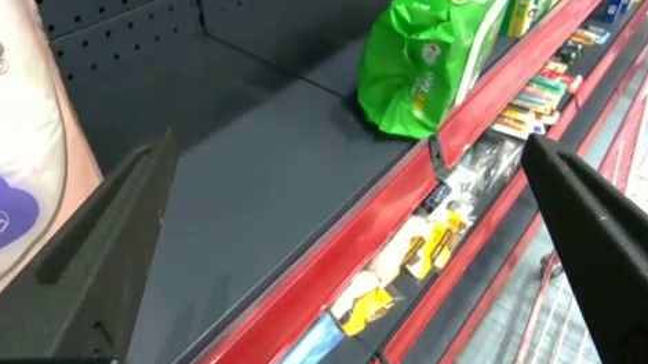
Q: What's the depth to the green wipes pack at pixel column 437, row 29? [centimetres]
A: About 30.7 cm.
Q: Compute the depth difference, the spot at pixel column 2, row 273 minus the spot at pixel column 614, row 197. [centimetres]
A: About 14.9 cm.
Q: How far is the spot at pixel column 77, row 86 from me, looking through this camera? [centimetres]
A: About 43.1 cm.
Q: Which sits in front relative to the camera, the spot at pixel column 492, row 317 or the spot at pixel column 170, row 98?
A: The spot at pixel column 170, row 98.
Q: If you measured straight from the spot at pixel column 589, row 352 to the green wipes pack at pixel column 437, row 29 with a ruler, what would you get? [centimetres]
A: About 116.2 cm.
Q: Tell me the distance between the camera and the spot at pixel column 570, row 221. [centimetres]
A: About 10.5 cm.
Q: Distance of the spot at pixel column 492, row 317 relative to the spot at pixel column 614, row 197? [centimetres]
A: About 123.5 cm.
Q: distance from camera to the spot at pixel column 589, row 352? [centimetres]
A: About 115.4 cm.
